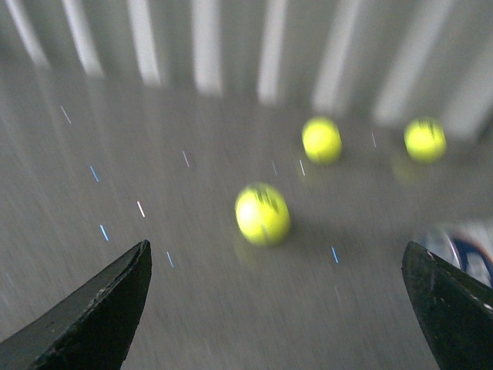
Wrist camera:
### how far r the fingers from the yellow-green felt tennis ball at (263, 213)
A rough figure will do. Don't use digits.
Twenty-seven centimetres

